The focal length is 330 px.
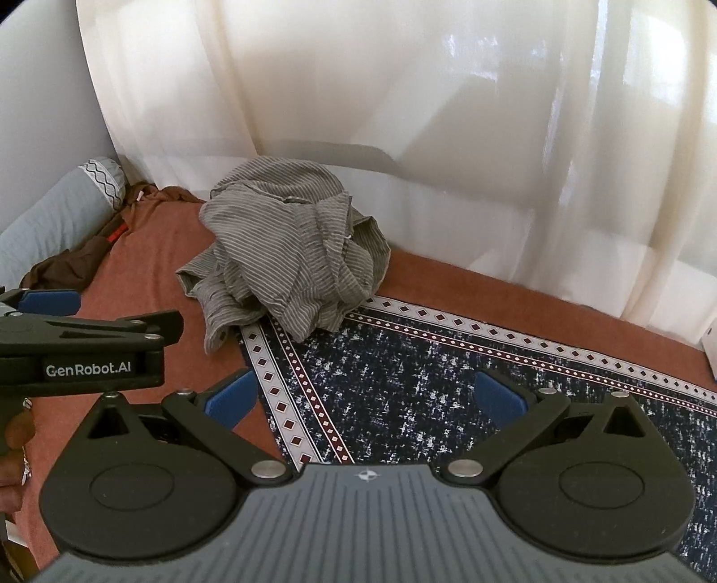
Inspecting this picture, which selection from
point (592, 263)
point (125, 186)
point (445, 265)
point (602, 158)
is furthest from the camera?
point (125, 186)

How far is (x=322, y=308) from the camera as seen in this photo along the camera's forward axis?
0.357 metres

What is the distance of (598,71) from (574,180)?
127 mm

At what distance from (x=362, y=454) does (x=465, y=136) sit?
335 millimetres

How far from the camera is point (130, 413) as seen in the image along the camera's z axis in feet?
0.213

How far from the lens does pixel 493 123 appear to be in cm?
29.6

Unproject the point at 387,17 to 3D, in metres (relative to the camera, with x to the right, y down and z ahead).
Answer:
(0.023, -0.276, 0.254)

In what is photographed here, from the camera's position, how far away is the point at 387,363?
349 mm

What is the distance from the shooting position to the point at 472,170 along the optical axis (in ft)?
1.134

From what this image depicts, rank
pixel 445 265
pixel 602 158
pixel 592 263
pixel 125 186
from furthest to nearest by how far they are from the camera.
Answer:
pixel 125 186, pixel 445 265, pixel 592 263, pixel 602 158

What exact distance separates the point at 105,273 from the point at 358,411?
49.2 centimetres

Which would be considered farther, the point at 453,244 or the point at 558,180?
the point at 453,244

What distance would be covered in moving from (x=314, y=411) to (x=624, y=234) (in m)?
0.397

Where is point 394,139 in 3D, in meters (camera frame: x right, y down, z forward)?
(0.034, -0.175, 0.361)

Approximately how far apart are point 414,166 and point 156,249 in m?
0.451

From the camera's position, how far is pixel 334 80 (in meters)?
0.332

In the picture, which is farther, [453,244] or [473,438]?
[453,244]

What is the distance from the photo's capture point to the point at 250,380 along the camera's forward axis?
0.114 metres

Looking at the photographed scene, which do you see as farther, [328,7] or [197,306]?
[197,306]

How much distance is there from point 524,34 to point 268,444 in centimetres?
45.7

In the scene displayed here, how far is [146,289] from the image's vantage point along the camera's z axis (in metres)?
0.433

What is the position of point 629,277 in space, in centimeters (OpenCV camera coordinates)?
(34.2, -1.7, 33.3)

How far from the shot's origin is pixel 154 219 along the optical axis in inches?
22.20
